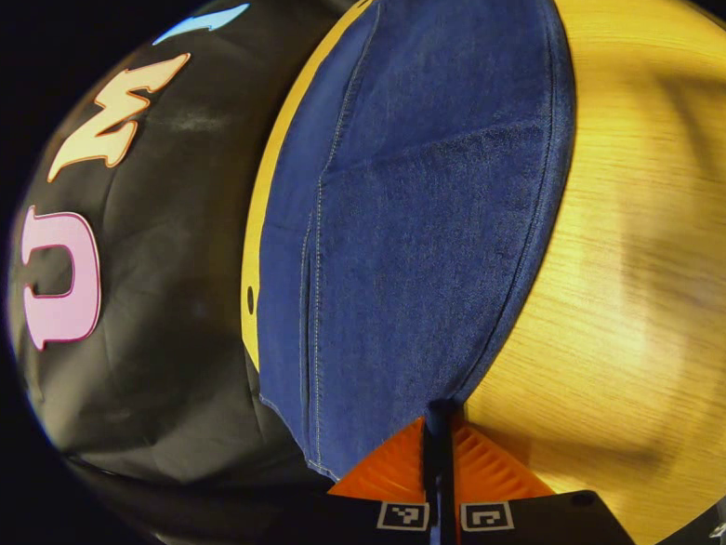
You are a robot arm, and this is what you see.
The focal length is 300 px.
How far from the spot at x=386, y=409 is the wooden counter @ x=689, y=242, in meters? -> 0.180 meters
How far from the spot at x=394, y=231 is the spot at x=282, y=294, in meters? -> 0.215 meters
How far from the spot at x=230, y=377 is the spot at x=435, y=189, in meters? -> 0.757 meters
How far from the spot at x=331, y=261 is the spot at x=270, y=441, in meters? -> 0.745 meters
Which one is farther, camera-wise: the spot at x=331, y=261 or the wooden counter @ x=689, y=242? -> The spot at x=331, y=261 is the more distant one.
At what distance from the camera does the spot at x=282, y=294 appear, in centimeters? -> Its depth is about 33.7 centimeters.
